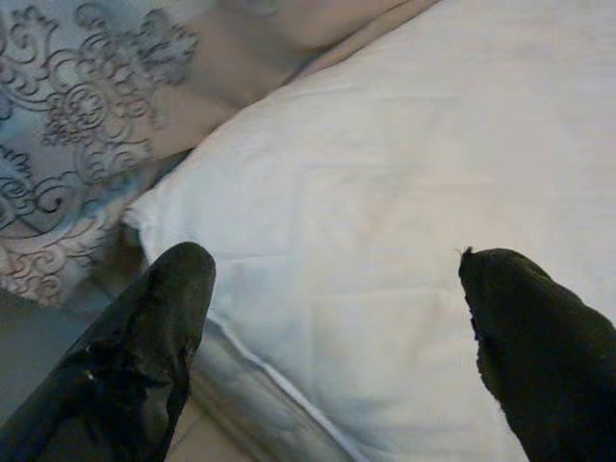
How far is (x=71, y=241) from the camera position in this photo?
306mm

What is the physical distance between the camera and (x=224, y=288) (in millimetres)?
310

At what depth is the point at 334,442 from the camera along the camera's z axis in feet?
0.862

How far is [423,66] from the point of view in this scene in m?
0.462

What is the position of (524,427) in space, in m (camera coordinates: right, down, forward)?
(0.042, 0.038, 0.075)

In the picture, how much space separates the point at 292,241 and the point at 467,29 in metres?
0.413

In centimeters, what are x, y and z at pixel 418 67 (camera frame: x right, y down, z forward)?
(13.5, -19.2, 46.1)

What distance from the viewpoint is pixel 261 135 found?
1.265ft

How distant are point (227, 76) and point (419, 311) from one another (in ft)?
0.994

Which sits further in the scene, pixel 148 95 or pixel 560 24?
pixel 560 24

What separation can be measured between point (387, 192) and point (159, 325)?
294 mm

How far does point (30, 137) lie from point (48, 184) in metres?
0.034

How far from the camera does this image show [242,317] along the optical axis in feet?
0.977

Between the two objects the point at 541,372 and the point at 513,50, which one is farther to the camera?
the point at 513,50

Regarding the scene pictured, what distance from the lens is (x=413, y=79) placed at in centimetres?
44.7

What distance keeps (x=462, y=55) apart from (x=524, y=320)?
0.492 meters

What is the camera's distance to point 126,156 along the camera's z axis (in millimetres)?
318

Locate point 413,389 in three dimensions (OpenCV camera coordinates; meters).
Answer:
(0.077, 0.112, 0.275)

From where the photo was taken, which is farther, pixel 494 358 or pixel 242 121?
pixel 242 121

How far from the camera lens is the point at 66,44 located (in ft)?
0.888

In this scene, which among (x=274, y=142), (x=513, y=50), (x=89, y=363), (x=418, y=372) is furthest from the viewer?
(x=513, y=50)

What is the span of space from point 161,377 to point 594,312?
7.9 cm

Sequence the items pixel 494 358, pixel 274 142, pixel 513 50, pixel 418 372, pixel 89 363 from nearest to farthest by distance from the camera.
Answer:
pixel 89 363
pixel 494 358
pixel 418 372
pixel 274 142
pixel 513 50
